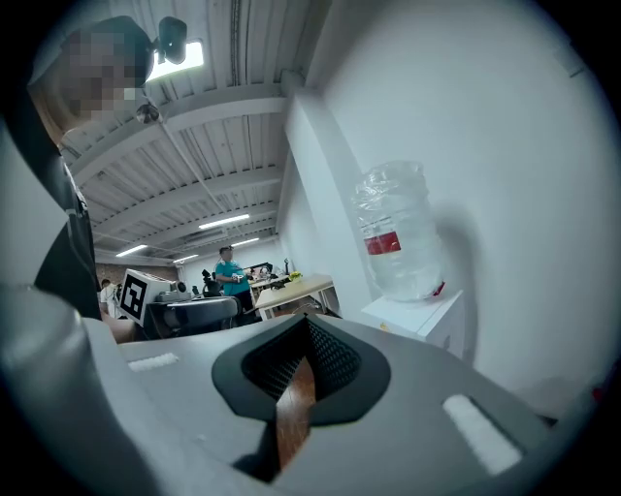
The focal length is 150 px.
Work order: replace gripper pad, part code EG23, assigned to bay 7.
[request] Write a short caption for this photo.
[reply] A wide-angle view over a gripper in a white-walled workshop, with people working in the background.
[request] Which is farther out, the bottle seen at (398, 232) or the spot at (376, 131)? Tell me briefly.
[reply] The spot at (376, 131), by depth.
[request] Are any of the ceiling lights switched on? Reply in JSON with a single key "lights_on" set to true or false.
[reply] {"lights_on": true}
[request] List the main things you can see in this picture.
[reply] In view are a gripper, a large clear water bottle with a red label, a table, a black-and-white square marker, ceiling lights and several people.
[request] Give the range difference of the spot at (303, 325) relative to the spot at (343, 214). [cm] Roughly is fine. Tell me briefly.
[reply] Just about -81 cm.
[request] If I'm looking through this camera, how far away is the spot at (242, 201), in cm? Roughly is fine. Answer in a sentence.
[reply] I'd say 369 cm.
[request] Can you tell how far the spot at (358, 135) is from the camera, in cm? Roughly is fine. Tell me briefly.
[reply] Close to 88 cm.
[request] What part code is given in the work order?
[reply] The part code in the work order is EG23.
